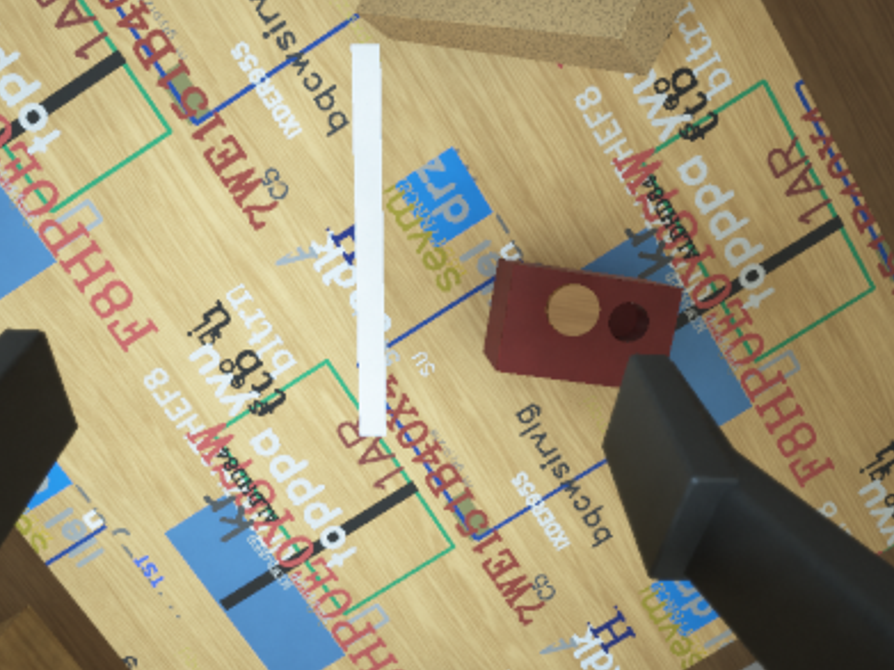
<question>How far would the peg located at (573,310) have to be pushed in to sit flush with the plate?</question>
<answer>Roughly 0.6cm</answer>
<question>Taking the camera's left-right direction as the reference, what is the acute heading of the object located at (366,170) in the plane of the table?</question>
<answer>Roughly 90°</answer>
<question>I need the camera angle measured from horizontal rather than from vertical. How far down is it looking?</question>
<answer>Roughly 77°</answer>
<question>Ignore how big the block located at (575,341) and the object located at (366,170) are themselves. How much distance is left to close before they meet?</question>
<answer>Roughly 7.5cm</answer>
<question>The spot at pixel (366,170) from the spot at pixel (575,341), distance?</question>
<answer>Roughly 19.0cm</answer>
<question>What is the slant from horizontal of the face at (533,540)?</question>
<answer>Roughly 0°</answer>
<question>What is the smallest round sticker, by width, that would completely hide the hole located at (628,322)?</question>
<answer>Roughly 2.7cm</answer>
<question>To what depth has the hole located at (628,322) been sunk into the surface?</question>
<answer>Roughly 1.9cm</answer>
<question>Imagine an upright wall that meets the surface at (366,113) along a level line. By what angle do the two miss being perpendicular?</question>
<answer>Roughly 1°</answer>
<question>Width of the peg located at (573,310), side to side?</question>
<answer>Roughly 3.4cm</answer>
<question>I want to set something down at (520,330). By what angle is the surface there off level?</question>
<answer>Roughly 0°</answer>
